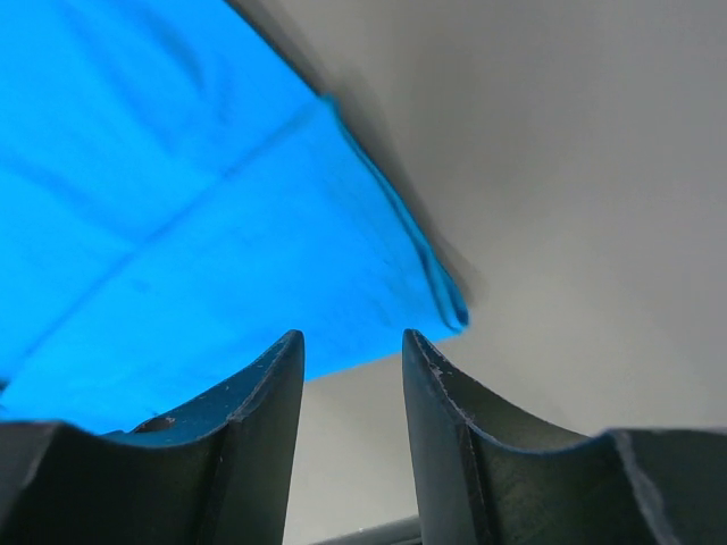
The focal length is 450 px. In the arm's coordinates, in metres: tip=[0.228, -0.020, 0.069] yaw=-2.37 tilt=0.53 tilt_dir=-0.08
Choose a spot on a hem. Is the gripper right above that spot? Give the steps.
Hem: at (170, 227)
Where the gripper would land: (399, 268)
Error right in the image: about -0.121 m
Error up in the image: about 0.003 m
Image right, in the arm's axes = (cos(yaw), sin(yaw)) = (cos(-2.37), sin(-2.37)) = (-0.717, -0.697)
Image up, in the arm's axes = (-sin(yaw), cos(yaw)) = (0.697, -0.717)
Move = error right * image right + error up * image up = -0.121 * (-0.717, -0.697) + 0.003 * (0.697, -0.717) = (0.089, 0.082) m
Target = tip + move = (0.228, -0.020) + (0.089, 0.082) = (0.317, 0.062) m
Distance to move = sqrt(0.089^2 + 0.082^2) = 0.121 m
Lined up (within 0.02 m)? 0.121 >= 0.02, so no
